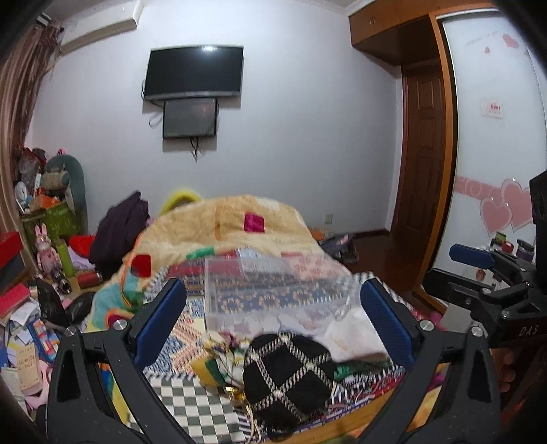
1. How far away from the viewer does the black hat at pixel (289, 371) sit, in meters? Format: JSON
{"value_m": 0.18}
2. quick check: pixel (195, 99) or pixel (339, 252) closer to cam? Format: JSON
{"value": "pixel (195, 99)"}
3. How far is pixel (339, 252) to the black hat at pixel (289, 371), in meters? Format: JSON
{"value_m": 1.49}
4. Find the distance between pixel (94, 188) and the camera. [meters] Format: JSON
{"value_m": 1.24}
5. In this picture, how far from the camera is pixel (403, 205), in meters? Format: JSON
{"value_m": 2.00}
6. I need the actual distance from pixel (94, 188) to pixel (148, 217), not the on-screen one. [meters] Format: JSON
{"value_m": 0.96}
7. What distance is there between pixel (403, 205) and pixel (195, 99), in meters? Format: JSON
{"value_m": 2.24}
